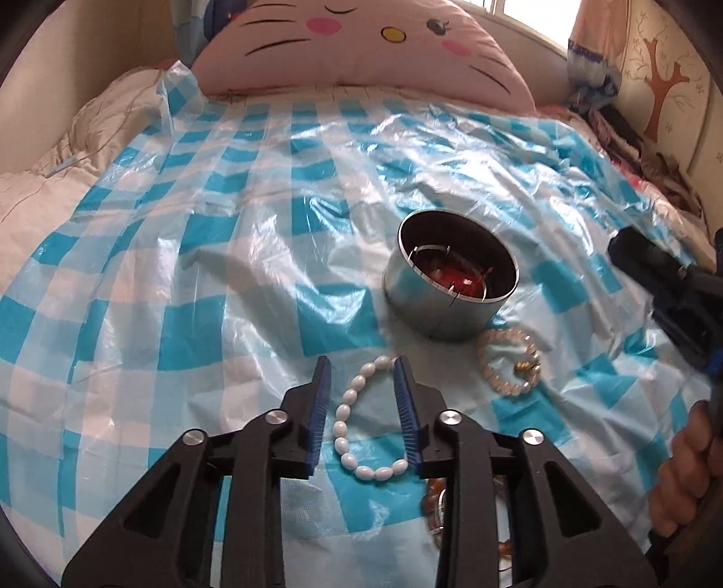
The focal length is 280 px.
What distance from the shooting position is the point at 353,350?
0.565 feet

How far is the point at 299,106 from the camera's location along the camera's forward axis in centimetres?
55.6

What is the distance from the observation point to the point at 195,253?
212 millimetres

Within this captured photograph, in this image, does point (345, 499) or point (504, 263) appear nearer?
point (345, 499)

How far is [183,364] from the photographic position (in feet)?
0.513

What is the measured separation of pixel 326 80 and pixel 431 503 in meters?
0.890

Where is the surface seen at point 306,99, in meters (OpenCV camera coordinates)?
(-0.137, -0.507, 0.589)

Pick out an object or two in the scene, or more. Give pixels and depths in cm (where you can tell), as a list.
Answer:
- round metal tin (449,289)
- white quilt (68,135)
- pink cat-face pillow (356,49)
- pale bead bracelet (508,362)
- blue checked plastic sheet (217,253): 20.7 cm
- white bead bracelet (356,420)

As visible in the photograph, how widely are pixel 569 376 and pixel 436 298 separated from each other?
0.142 m

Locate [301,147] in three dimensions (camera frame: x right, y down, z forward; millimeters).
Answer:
(-90, -227, 383)

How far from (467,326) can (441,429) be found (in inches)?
4.78

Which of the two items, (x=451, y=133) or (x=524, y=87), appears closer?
(x=451, y=133)

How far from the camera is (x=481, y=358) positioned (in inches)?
7.27

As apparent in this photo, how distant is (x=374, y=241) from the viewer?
0.245m

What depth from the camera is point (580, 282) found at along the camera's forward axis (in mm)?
218

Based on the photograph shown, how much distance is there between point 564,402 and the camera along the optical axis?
15.4cm

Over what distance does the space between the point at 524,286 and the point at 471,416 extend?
0.144 meters

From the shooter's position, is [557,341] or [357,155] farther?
[357,155]
